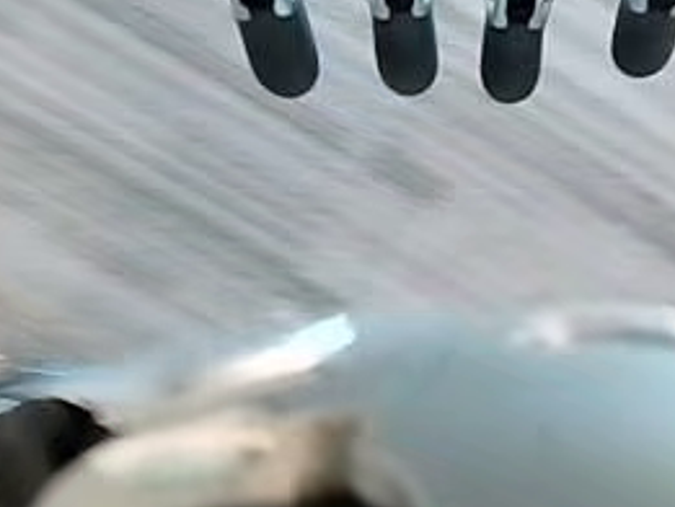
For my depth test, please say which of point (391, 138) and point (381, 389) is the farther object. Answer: Point (391, 138)
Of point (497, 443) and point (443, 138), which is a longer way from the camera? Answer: Point (443, 138)
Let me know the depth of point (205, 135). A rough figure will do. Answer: 22 in
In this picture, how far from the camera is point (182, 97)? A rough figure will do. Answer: 22 in
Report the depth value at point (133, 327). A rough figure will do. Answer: 21 in
